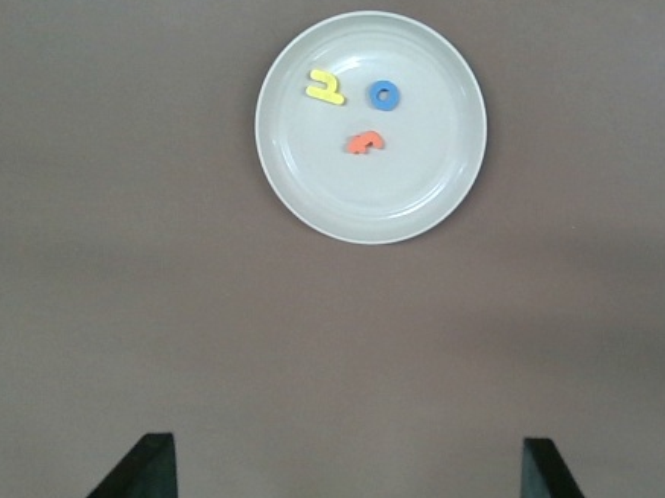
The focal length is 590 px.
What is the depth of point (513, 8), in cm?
49.8
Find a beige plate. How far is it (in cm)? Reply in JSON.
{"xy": [420, 188], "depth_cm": 54.0}
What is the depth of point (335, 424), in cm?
61.6
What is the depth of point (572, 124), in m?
0.523
